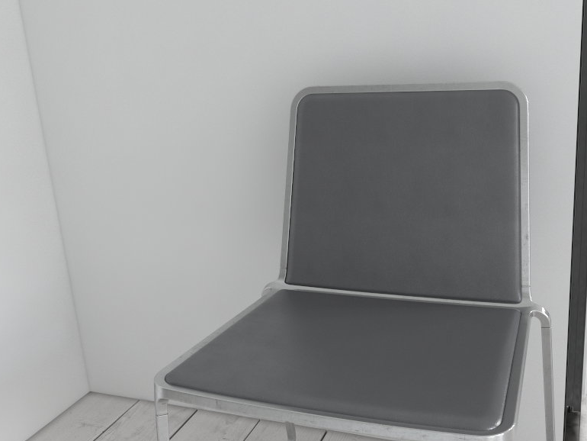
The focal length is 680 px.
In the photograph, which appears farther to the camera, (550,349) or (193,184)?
(193,184)

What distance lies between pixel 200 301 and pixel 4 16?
0.77 metres

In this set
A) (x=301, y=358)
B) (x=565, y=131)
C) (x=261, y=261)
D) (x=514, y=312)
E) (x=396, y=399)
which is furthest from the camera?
(x=261, y=261)

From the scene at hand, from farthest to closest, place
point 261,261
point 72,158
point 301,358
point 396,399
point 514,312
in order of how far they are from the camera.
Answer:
point 72,158
point 261,261
point 514,312
point 301,358
point 396,399

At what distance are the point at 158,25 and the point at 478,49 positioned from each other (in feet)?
2.19

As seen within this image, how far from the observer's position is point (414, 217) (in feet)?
3.79

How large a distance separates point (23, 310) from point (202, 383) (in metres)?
0.88

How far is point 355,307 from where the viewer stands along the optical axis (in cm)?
113

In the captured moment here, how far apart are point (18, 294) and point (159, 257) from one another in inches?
13.0

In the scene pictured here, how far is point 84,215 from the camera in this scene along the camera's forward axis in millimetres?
1670

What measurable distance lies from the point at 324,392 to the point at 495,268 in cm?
41

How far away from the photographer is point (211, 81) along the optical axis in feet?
4.68

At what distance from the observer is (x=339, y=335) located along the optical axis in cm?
102

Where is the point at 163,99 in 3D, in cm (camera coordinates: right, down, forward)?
(-28, -26, 149)

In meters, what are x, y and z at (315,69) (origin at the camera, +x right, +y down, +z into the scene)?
(0.04, -0.30, 1.33)

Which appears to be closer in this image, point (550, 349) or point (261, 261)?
point (550, 349)

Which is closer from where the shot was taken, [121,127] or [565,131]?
[565,131]

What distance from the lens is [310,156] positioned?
1.23 meters

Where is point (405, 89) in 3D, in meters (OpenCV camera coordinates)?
(0.19, -0.23, 1.16)

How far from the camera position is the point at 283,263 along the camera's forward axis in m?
1.27

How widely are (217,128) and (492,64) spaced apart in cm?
59

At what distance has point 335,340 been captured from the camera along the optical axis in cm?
101

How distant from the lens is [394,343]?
982 mm
